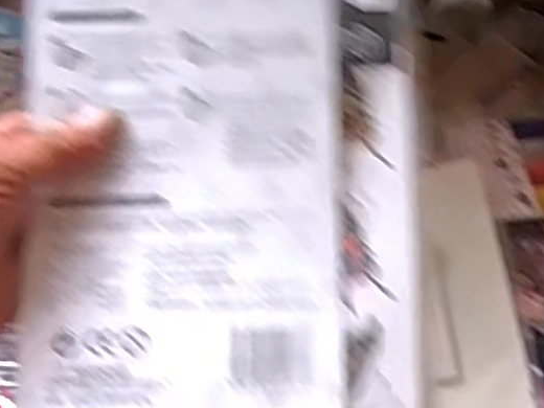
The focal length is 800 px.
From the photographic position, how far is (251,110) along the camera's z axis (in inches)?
13.52

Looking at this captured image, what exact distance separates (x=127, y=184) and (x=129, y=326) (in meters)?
0.060

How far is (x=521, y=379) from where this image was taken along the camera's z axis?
0.653 m

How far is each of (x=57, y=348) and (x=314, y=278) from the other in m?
0.109

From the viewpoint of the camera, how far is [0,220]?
0.319m

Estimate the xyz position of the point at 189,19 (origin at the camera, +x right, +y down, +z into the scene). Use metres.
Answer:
(-0.036, -0.081, 0.346)

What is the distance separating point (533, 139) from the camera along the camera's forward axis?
0.748 m

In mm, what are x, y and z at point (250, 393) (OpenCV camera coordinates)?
(-9, 76, 330)

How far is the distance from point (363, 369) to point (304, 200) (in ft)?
0.241

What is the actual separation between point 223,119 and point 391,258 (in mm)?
93

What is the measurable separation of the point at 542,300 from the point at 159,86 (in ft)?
1.510

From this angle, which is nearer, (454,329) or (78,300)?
(78,300)

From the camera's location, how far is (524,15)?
896 mm

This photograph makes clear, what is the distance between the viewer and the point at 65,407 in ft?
1.068

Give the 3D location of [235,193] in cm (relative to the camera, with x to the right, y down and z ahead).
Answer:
(-1.5, -0.5, 34.1)

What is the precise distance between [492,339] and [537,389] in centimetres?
5.0

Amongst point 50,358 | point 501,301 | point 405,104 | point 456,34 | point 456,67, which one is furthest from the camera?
point 456,34

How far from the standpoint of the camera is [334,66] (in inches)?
13.55

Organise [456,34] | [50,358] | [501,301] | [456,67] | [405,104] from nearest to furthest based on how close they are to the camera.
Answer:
1. [50,358]
2. [405,104]
3. [501,301]
4. [456,67]
5. [456,34]

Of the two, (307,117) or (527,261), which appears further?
(527,261)

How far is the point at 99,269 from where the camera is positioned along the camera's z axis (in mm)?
341

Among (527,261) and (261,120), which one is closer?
(261,120)

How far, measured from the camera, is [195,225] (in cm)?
34.2
